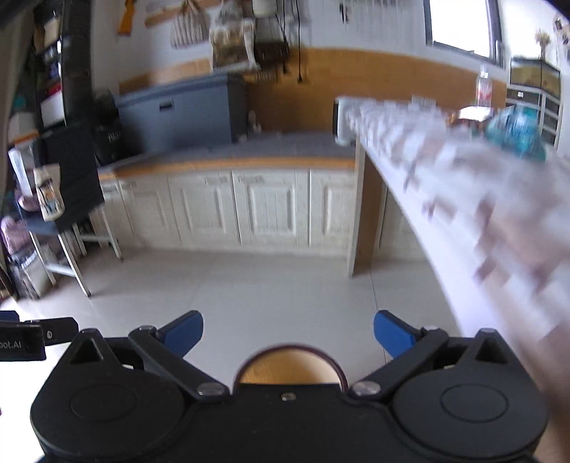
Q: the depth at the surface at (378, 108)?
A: 60.6 centimeters
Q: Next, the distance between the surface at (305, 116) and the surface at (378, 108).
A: 94.7 centimeters
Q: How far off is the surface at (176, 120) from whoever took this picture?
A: 117.5 centimeters
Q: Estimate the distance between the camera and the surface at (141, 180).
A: 117.4 centimeters
